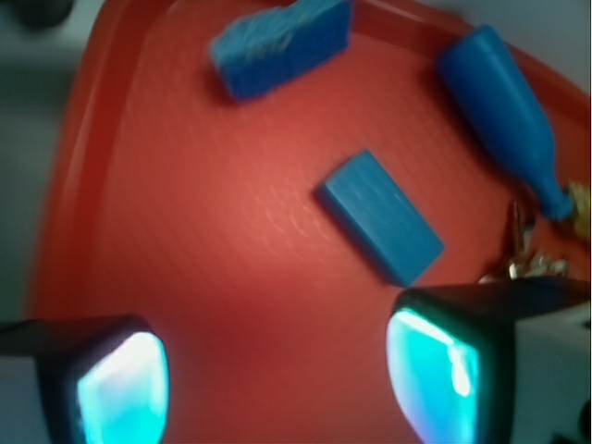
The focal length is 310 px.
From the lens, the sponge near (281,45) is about 13.0 cm away.
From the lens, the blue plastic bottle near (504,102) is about 14.6 cm away.
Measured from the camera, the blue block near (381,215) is 13.9 cm away.
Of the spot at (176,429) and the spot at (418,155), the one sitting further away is the spot at (418,155).
